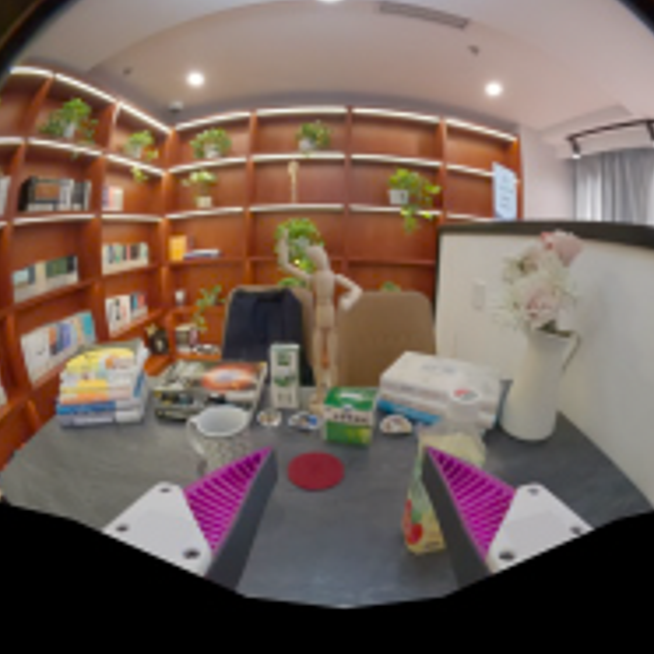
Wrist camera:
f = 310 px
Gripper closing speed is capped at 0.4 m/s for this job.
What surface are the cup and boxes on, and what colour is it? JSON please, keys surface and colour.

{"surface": "table", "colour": "dark grey"}

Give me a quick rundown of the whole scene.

A two-jawed gripper with magenta ribbed pads is open over a tabletop holding a cup, books, boxes, a snack-style bag, a jointed mannequin figure and a pitcher of flowers. Chairs stand on the far side, one with dark clothing over it. Behind them are reddish-brown shelves with books and potted plants.

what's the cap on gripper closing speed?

0.4 m/s

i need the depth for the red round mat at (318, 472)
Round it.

43 cm

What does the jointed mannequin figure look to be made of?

It looks like it's made of light-coloured wood.

